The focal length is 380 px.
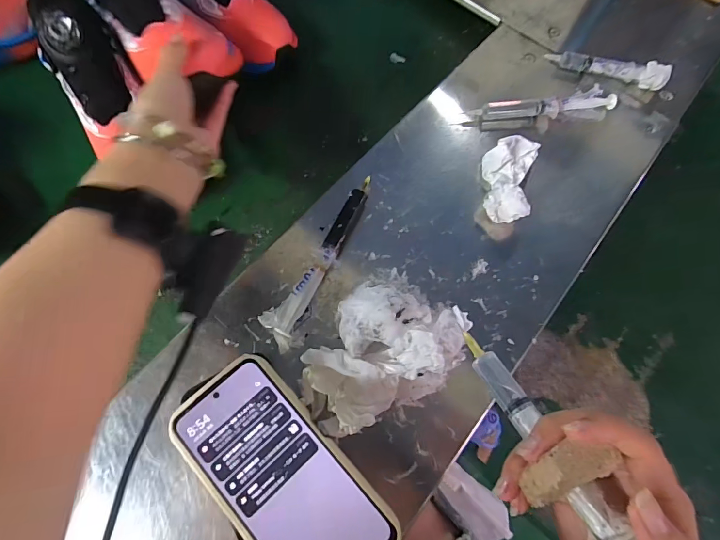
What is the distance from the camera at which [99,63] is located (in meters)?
0.359

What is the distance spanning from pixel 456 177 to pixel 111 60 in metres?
0.355

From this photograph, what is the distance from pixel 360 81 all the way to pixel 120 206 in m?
0.355

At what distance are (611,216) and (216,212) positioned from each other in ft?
1.329

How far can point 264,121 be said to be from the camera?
0.454 metres

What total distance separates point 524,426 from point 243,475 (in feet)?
0.624

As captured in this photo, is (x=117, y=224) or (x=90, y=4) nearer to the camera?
(x=117, y=224)

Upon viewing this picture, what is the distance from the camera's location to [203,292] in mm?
261

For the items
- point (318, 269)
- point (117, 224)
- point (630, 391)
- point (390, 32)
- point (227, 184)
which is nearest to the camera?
point (117, 224)

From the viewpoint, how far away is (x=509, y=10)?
480 mm

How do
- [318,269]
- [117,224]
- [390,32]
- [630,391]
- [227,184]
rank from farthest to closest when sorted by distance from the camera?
[630,391], [390,32], [227,184], [318,269], [117,224]

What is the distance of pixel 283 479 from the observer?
0.270 meters

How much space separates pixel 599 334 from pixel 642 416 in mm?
236

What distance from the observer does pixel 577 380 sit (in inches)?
41.42

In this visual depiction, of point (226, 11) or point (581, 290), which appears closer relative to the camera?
point (226, 11)

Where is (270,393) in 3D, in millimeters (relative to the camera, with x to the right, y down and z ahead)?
(-67, 92, 288)

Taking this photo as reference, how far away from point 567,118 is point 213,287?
415mm

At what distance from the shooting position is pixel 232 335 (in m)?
0.326

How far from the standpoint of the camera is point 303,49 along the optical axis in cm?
50.4

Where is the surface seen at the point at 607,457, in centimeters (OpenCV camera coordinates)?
(11.9, 9.0, 18.5)

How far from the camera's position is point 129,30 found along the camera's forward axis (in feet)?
1.136

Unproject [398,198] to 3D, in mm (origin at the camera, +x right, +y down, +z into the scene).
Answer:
(38, -70, 380)

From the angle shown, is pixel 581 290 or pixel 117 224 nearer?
pixel 117 224
